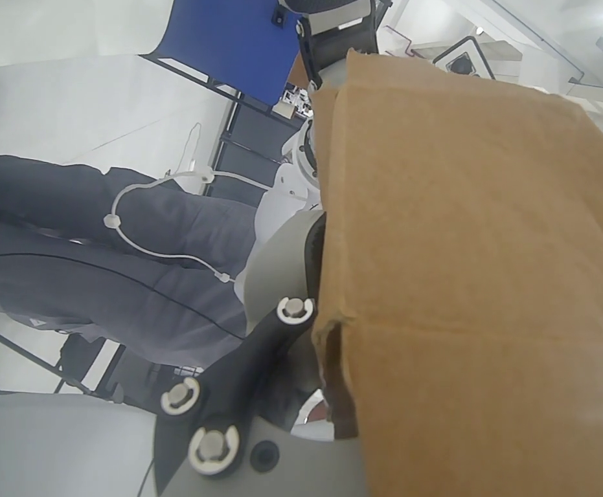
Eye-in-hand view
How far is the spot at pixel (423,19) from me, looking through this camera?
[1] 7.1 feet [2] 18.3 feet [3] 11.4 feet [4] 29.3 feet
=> [2]
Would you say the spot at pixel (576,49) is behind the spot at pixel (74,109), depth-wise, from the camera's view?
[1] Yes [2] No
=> [1]
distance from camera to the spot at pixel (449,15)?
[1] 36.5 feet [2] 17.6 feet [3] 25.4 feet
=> [2]
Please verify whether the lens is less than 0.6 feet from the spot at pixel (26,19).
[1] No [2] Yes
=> [1]
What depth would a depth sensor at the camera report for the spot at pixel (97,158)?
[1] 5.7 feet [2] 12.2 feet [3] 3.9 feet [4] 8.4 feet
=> [1]
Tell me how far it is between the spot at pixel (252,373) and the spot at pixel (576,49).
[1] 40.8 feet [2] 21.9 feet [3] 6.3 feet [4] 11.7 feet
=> [2]
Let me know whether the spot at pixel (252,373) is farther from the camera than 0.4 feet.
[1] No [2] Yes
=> [1]
